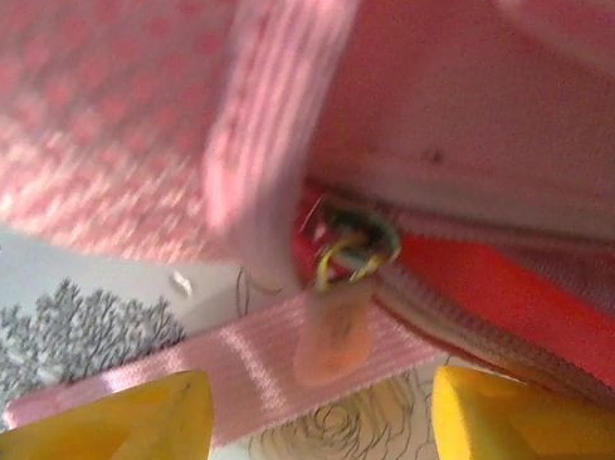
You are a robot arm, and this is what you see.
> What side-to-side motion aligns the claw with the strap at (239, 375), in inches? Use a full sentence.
The sideways correction needed to align the end effector with the strap at (239, 375) is 0.7in to the left.
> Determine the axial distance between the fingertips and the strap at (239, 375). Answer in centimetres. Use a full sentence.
Depth-wise, along the approach, the strap at (239, 375) lies in front of the fingers by 1.7cm.
